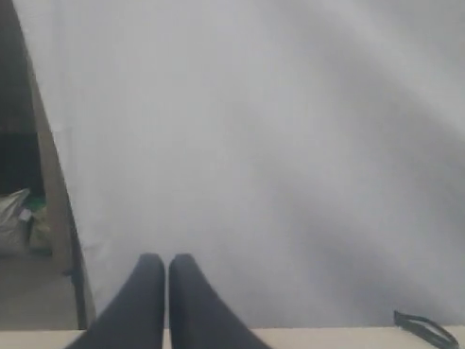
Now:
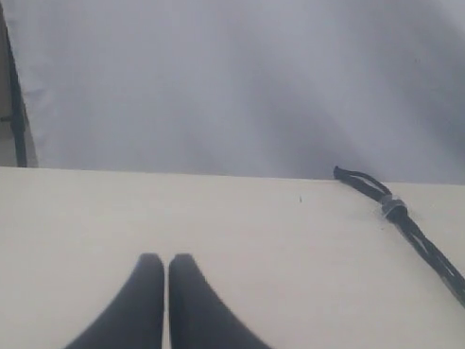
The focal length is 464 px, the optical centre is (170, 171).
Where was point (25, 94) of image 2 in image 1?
[85, 249]
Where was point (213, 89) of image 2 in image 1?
[259, 234]
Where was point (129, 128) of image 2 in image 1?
hidden
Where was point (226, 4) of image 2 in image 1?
[263, 157]
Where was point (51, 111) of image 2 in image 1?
[108, 263]
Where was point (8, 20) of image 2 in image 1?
[70, 186]
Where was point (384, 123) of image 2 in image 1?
[439, 257]
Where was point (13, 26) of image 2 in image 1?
[74, 191]
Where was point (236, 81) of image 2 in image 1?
[282, 225]
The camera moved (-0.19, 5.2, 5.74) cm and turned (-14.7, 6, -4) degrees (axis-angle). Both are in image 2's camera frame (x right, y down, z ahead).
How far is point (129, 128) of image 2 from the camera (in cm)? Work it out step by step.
Match in image 1: hidden, so can't triangulate
Estimated depth ≈ 99.3 cm
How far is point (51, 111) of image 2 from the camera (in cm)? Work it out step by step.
Match in image 1: (108, 263)
Lens distortion: small
Corrected for the turn = (108, 263) rotated by (14.7, -6, 4) degrees = (57, 137)
Shift in y = 137 − 111 = 26 px
Pixels from centre = 137 − 171 = -34 px
Depth = (focal length × move down − pixels from centre × move ahead) ÷ shift = (464 × 5.2 − (-34) × 5.74) ÷ 26 = (2412.8 − (-195.16)) ÷ 26 = 2607.96 ÷ 26 = 100.3 cm
